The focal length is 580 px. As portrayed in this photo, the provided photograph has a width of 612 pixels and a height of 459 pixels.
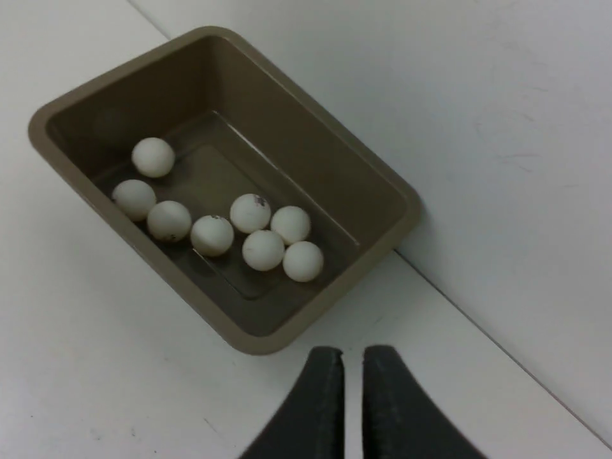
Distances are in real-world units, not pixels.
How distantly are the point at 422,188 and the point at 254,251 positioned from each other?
16.9 cm

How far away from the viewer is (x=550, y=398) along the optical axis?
557 mm

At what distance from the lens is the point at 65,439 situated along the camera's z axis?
1.556 ft

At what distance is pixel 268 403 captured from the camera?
51.2 centimetres

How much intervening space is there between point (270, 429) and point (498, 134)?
1.327ft

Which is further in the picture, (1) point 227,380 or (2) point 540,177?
(1) point 227,380

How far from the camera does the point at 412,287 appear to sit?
592 mm

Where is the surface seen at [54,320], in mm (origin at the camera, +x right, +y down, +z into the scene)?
(-220, 80, 520)

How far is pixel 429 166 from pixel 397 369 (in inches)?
17.15

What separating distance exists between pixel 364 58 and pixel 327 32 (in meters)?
0.044

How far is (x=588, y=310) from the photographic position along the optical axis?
480 millimetres

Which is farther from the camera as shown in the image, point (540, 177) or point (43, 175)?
point (43, 175)

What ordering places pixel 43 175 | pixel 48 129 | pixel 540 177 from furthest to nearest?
pixel 43 175 → pixel 48 129 → pixel 540 177

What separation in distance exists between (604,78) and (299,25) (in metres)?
0.282

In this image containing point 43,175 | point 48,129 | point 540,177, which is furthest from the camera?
point 43,175

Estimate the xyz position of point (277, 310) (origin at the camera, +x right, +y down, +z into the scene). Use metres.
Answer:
(-0.027, 0.078, 0.553)

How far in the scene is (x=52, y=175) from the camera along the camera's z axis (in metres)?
0.590

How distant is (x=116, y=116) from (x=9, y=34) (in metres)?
0.209

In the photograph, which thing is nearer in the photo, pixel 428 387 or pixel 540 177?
pixel 540 177

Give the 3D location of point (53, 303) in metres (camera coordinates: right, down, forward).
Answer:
(-0.224, 0.066, 0.527)

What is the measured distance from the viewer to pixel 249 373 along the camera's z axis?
1.713 ft

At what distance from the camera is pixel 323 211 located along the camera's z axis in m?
0.619

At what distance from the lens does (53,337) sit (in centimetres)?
51.3
